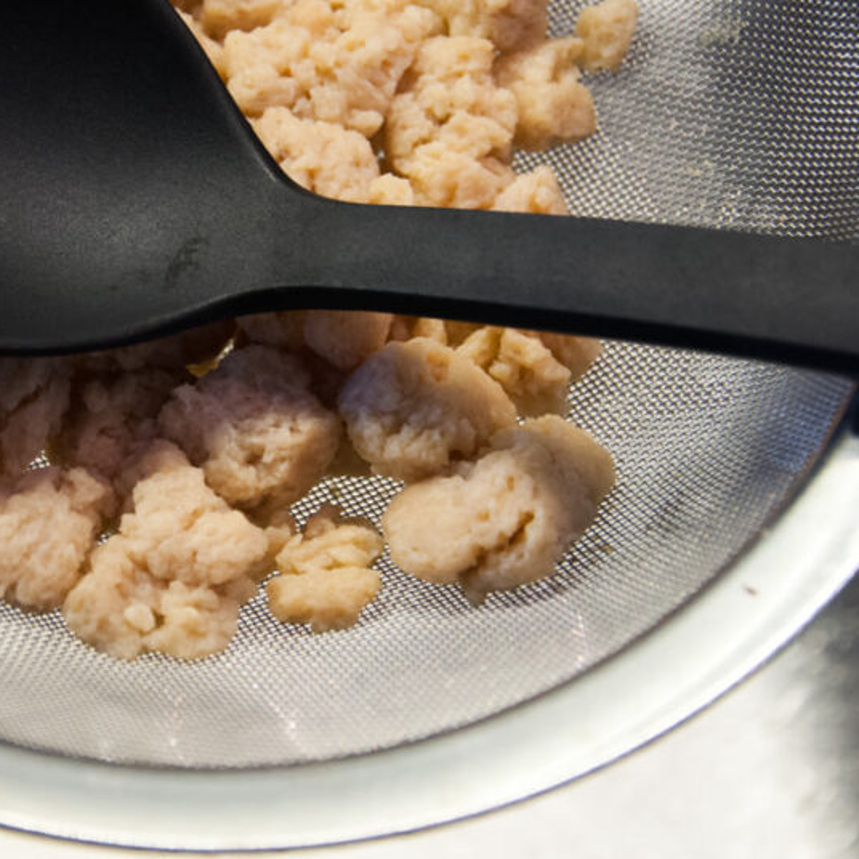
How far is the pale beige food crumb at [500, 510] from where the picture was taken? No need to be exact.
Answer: 8 in
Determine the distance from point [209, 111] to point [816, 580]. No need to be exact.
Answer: 4 in
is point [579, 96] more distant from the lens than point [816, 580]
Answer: Yes
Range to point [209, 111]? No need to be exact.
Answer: 8 in
